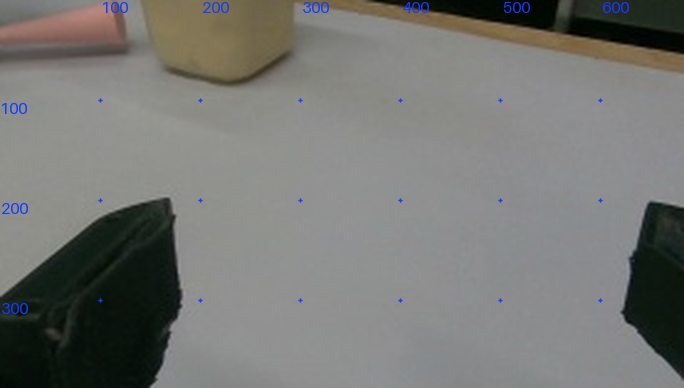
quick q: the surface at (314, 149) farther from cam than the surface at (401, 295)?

Yes

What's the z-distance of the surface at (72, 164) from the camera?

11.3 in

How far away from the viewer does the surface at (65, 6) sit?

19.8 in

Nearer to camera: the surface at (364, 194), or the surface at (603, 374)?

The surface at (603, 374)

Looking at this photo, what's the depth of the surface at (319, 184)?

10.6 in

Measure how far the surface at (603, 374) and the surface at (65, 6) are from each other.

20.9 in

